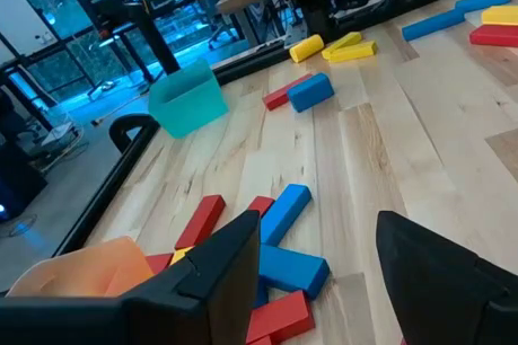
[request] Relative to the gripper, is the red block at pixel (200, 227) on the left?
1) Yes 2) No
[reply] 1
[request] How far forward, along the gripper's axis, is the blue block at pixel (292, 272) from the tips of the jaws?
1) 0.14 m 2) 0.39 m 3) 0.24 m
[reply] 1
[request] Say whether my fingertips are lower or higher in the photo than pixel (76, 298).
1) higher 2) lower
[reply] 1
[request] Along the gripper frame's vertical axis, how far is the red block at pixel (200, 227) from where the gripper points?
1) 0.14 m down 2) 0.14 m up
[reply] 1
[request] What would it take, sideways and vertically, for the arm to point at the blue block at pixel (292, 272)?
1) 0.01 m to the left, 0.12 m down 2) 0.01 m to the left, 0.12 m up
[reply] 1
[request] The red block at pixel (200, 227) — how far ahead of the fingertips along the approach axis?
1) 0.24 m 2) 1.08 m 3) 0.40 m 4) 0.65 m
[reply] 1
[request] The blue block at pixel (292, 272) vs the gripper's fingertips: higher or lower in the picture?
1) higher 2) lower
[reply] 2
